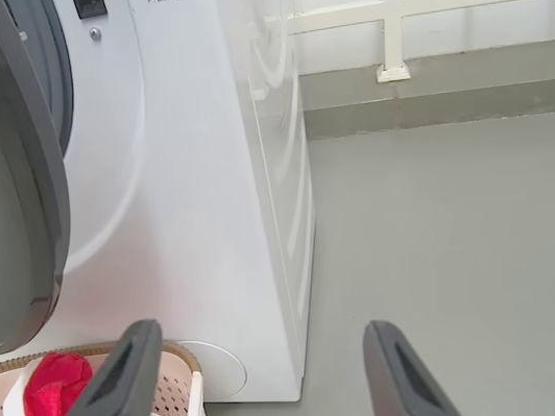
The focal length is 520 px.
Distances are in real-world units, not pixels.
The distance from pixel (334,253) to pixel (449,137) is 47.7 centimeters.
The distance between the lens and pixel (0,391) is 55.3 centimeters.
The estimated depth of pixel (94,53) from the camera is 41.6 centimeters.
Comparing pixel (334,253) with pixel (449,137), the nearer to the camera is pixel (334,253).
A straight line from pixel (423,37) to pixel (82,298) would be 117.9 centimeters long.
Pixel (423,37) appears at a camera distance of 141.8 centimeters.
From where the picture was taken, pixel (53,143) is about 30.0 centimeters away.
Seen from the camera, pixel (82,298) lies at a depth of 53.1 centimeters.
